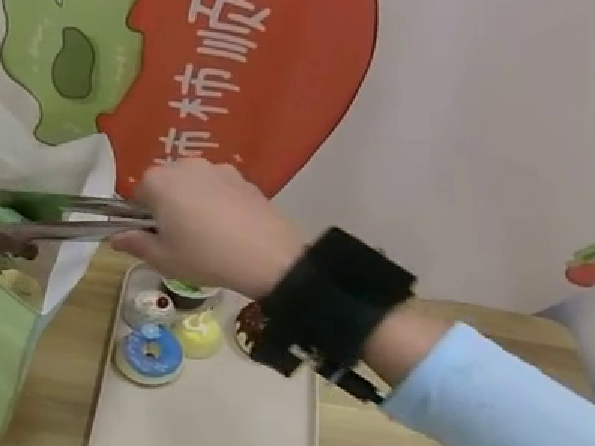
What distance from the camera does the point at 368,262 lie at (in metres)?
0.356

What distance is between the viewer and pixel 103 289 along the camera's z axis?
2.488 feet

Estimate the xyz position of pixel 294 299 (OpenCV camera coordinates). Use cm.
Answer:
(-0.1, 4.1, 34.7)

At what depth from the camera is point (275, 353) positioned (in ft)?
1.252

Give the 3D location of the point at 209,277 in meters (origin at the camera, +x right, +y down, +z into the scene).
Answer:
(-0.046, 0.032, 0.377)

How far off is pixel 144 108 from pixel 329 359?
0.386 m

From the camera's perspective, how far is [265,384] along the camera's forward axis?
711 mm

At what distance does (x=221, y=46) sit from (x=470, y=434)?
0.428 metres

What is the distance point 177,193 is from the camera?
38.5cm

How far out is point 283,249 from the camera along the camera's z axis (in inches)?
14.39

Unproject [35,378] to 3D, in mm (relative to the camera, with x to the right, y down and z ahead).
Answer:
(-253, 168, 650)

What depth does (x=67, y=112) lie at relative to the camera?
0.634m

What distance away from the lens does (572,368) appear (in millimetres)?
900

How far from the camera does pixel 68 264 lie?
0.496 metres
